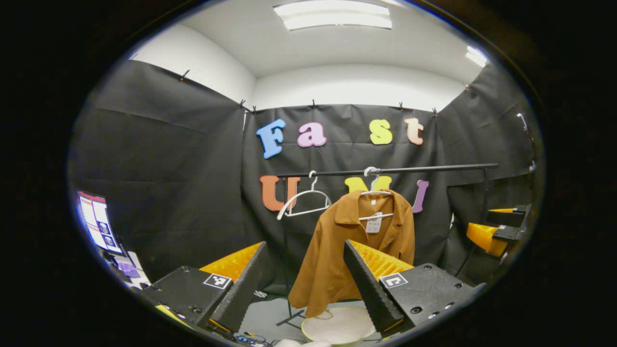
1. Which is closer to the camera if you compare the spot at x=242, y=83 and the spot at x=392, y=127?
The spot at x=392, y=127.
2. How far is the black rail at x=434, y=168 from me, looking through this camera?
Roughly 34.2cm.
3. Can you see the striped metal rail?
No.
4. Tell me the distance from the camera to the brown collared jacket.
Roughly 40.5cm.
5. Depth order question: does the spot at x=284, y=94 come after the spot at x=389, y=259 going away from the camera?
Yes.
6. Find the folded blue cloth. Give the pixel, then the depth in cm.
I don't see a folded blue cloth.
